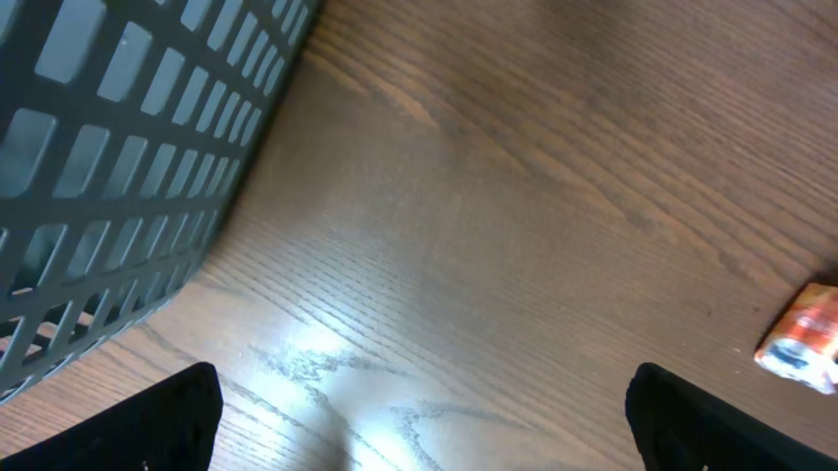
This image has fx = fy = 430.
Question: Robot, how far forward along the approach axis is the grey basket at (x=144, y=79) from your fingertips?
(A) 3.5 inches
(B) 7.2 inches
Answer: A

Question: Shift needed to aim at the grey basket at (x=144, y=79), excluding any forward motion?
(A) left 3.9 inches, then up 2.2 inches
(B) right 3.9 inches, then down 2.2 inches
(C) right 3.9 inches, then up 2.2 inches
(D) left 3.9 inches, then down 2.2 inches
Answer: A

Question: How much space is there between your fingertips and the orange snack packet at (x=799, y=348)?
(A) 14.2 inches
(B) 27.1 inches
Answer: A

